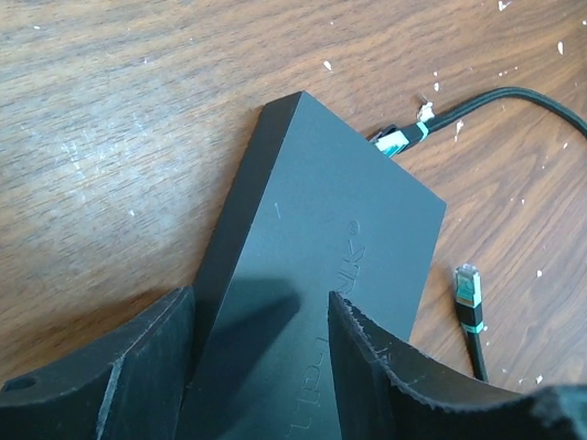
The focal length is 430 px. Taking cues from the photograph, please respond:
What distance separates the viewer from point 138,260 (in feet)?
0.481

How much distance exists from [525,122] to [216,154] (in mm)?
250

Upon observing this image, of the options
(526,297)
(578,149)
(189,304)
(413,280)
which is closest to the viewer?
(189,304)

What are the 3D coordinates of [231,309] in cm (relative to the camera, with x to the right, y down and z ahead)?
(-2.0, 2.9, 13.9)

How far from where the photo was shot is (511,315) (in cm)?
30.6

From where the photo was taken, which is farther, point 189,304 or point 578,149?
point 578,149

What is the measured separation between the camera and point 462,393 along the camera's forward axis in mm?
66

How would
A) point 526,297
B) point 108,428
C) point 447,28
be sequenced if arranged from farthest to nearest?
point 526,297 > point 447,28 > point 108,428

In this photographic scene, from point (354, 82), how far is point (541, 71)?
0.201 metres

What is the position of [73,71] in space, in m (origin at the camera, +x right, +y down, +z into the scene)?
(-0.069, -0.047, 0.134)

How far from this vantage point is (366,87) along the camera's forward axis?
0.698ft

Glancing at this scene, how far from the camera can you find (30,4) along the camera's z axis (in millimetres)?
126

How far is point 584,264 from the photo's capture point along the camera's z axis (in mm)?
384

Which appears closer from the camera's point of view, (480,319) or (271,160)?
(271,160)

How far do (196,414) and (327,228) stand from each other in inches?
3.07

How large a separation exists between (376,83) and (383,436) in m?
0.182

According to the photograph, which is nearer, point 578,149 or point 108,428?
point 108,428

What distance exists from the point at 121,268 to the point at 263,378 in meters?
0.061

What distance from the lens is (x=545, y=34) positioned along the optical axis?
329 mm

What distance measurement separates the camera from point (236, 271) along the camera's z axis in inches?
5.52

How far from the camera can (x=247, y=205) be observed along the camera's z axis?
0.151m

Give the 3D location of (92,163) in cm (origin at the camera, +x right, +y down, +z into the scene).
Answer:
(-6.5, -1.8, 13.7)

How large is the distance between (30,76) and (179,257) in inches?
2.90
